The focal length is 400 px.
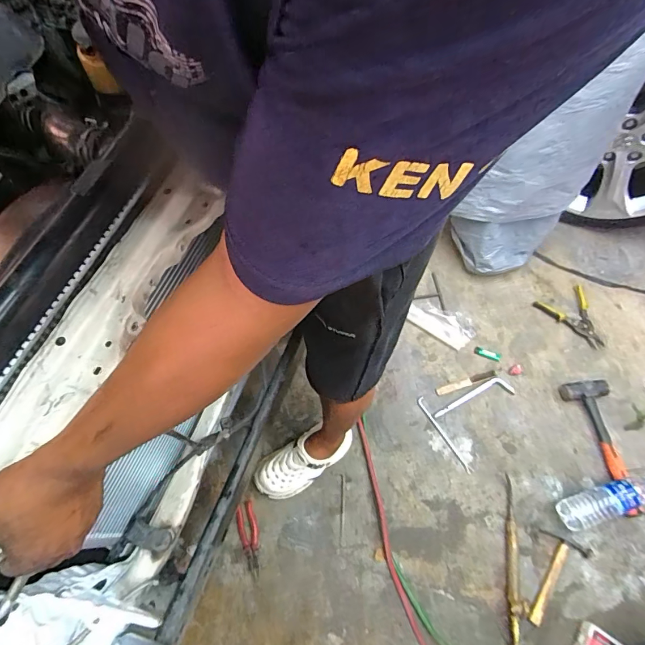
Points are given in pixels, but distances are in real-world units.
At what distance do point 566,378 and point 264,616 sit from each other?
1.127 metres

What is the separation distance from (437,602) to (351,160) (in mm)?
1201

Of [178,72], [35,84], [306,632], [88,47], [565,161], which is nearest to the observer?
[178,72]

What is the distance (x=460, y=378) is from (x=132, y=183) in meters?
1.093

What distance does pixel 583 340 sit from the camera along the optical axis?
1.337m

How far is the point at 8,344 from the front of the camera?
38.8 cm

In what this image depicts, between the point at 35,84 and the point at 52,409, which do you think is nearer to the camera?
the point at 52,409

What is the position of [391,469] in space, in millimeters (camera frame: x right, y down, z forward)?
(200, 431, 1147)

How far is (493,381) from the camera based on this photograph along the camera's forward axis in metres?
1.258

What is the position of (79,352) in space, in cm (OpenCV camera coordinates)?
(-26.0, 3.3, 41.6)

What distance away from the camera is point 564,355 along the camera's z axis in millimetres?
1307

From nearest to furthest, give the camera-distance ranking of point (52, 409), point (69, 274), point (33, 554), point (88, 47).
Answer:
point (33, 554) → point (52, 409) → point (69, 274) → point (88, 47)

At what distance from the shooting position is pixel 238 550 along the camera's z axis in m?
1.047

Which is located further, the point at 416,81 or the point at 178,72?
the point at 178,72

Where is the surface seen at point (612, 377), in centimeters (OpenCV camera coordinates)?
(91.6, 17.8, 127.6)

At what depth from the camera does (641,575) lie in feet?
3.495

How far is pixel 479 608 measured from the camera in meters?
1.008

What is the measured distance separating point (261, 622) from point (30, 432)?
0.898 m

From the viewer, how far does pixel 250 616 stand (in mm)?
984

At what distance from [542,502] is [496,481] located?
136 millimetres

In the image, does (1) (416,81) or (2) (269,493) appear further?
(2) (269,493)

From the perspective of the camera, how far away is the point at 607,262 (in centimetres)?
148.7

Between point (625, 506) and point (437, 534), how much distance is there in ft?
1.682
